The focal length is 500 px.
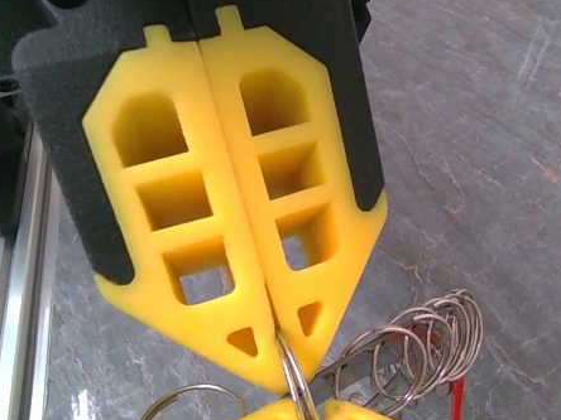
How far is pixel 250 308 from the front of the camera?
8.6cm

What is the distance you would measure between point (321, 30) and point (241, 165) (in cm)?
2.7

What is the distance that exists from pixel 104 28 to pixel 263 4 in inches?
1.00

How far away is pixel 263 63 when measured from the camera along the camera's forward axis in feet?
0.277

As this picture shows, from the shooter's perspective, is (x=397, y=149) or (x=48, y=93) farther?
(x=397, y=149)

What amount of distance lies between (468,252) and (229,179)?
30.2 centimetres

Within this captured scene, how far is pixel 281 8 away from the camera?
8.4 centimetres

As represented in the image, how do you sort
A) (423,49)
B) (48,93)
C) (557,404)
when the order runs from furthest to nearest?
(423,49)
(557,404)
(48,93)

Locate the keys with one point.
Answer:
[410,351]

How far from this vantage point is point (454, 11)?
0.592 metres

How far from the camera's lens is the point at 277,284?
88 mm

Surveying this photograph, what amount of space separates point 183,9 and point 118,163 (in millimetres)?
27

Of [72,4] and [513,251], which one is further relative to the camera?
[513,251]

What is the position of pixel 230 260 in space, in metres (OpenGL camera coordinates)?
(-0.008, -0.009, -0.085)

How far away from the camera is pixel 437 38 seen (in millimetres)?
551

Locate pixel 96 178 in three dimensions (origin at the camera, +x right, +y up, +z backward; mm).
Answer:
(-29, 5, -80)

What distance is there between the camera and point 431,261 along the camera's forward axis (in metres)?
0.342

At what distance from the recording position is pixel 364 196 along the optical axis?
9.0 centimetres

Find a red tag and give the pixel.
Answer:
[456, 405]
